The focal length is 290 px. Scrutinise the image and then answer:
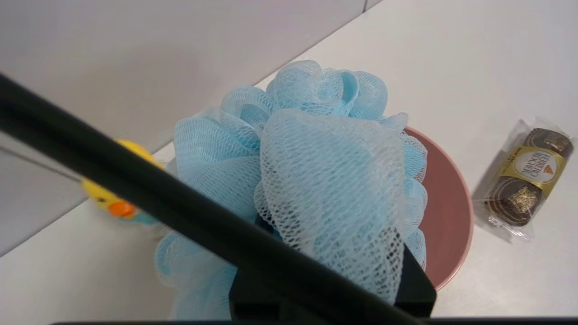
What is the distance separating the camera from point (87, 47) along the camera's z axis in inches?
8.59

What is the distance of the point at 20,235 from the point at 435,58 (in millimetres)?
521

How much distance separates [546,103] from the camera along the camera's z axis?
32.6 centimetres

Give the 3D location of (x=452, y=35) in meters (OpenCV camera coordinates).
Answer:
(0.213, -0.167, 0.373)

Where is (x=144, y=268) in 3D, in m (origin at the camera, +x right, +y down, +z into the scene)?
(-0.148, 0.107, 0.296)

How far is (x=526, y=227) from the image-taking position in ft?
0.914

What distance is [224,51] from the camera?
30.3 centimetres

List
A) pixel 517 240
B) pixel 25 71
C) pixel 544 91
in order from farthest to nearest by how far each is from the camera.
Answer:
1. pixel 544 91
2. pixel 517 240
3. pixel 25 71

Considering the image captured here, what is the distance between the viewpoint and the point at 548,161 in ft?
0.881

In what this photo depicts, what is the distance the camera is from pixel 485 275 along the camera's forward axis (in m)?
0.267

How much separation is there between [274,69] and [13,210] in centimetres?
31.7

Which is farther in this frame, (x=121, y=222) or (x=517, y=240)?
(x=121, y=222)

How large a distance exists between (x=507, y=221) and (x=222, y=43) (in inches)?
12.72

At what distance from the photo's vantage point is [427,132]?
0.326 meters

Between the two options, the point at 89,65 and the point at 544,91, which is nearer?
the point at 89,65

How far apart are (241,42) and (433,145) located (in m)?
0.216

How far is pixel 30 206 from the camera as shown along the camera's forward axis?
0.294 meters

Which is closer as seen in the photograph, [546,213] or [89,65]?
[89,65]

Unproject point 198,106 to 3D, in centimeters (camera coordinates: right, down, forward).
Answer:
(-10.5, -6.7, 33.9)

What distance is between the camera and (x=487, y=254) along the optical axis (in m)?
0.273

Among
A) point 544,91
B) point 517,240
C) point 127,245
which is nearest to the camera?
point 517,240

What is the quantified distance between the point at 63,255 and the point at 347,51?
408 mm

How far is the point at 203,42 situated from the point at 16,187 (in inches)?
8.69
